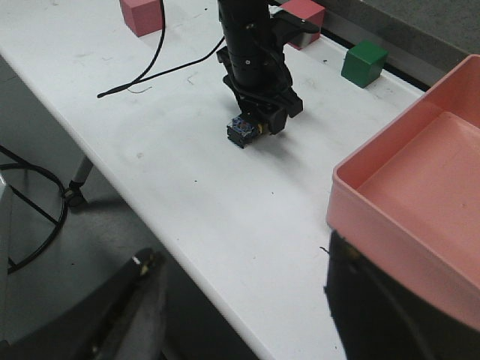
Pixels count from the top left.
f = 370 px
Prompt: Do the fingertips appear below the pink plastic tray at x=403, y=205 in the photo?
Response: Yes.

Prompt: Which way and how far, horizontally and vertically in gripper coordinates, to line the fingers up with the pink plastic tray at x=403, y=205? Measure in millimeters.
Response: The in-plane displacement from the gripper axis to the pink plastic tray at x=403, y=205 amounts to 208 mm to the right and 139 mm down.

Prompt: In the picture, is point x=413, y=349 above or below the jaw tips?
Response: In the picture, point x=413, y=349 is below the jaw tips.

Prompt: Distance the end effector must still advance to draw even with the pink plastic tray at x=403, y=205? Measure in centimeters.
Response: 33.6 cm.

